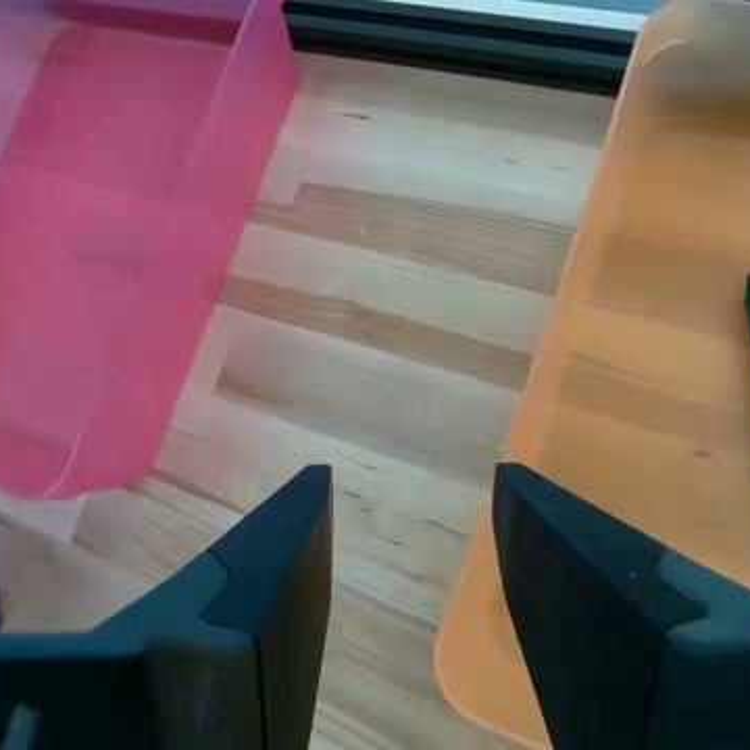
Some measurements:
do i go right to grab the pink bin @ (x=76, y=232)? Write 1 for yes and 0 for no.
0
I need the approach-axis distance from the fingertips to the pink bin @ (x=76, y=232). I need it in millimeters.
272 mm
